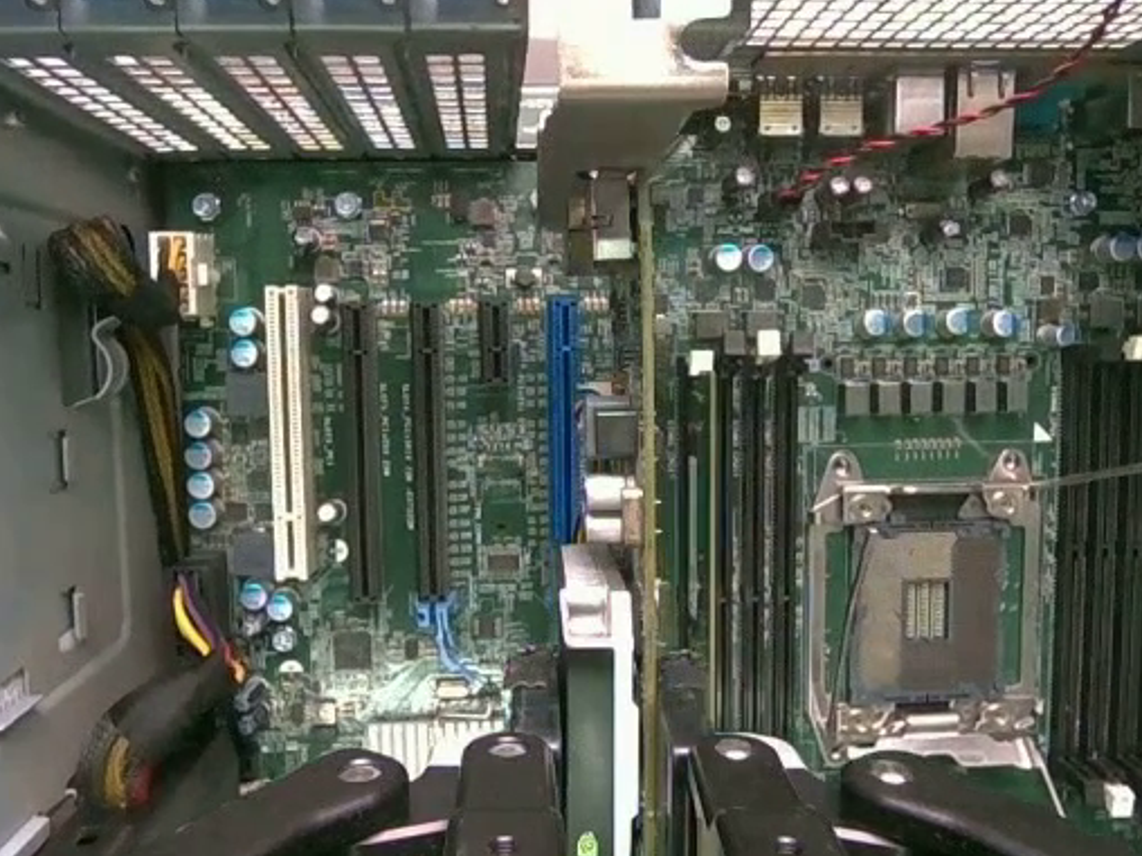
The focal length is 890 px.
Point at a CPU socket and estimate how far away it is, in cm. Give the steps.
Location: (925, 571)
Opposite edges: (805, 607), (1039, 607)
Span in pixels = 1039 − 805 = 234 px
Physical span ≈ 7.8 cm
Distance = focal length × physical span ÷ span in pixels = 890 × 7.8 ÷ 234 = 29.7 cm
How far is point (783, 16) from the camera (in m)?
0.210
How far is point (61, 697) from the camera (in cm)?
20.6
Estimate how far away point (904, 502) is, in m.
0.279
